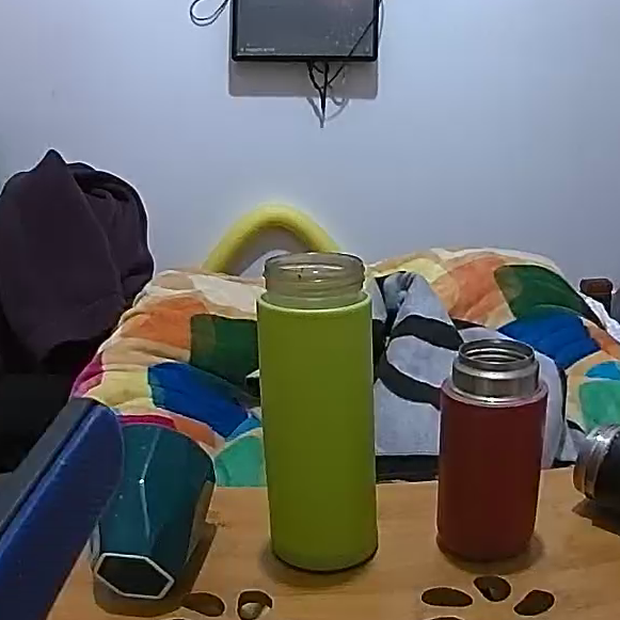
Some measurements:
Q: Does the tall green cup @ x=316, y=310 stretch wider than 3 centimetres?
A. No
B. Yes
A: B
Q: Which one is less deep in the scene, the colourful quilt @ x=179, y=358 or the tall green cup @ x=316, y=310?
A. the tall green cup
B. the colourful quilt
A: A
